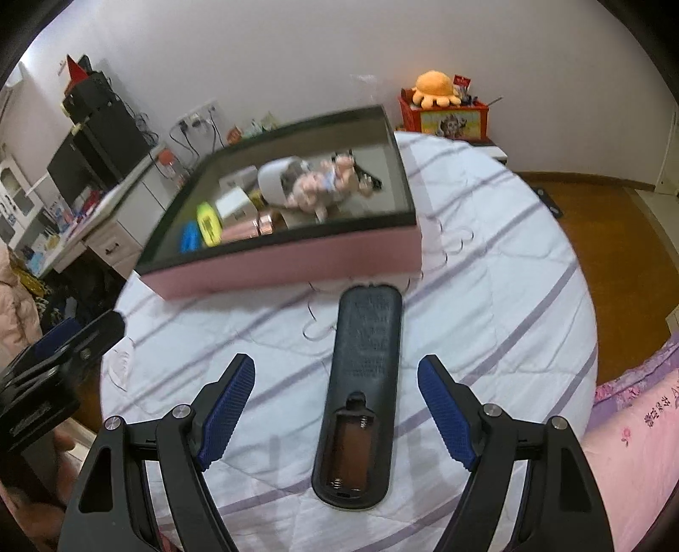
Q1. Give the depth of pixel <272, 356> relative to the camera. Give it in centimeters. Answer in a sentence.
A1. Relative to the camera, pixel <272, 356> sits at a depth of 19.0 centimeters.

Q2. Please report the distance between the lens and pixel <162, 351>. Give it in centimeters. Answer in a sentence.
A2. Pixel <162, 351> is at a depth of 21.9 centimeters.

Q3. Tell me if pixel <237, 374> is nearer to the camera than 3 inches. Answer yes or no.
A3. no

